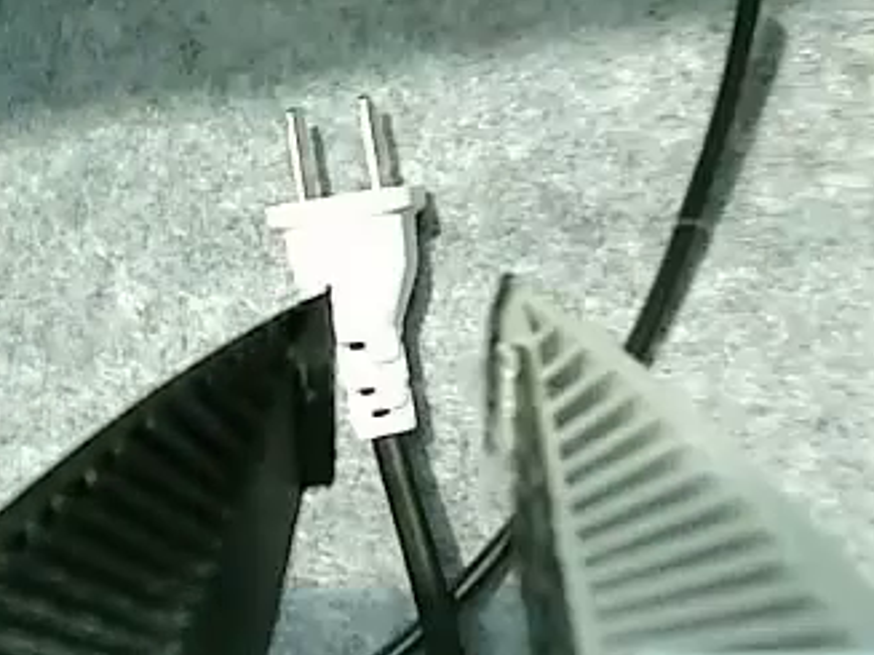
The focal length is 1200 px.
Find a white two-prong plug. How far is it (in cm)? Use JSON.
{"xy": [354, 239], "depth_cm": 19.4}
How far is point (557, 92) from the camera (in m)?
0.188
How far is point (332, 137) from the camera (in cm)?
19.8
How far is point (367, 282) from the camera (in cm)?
19.4
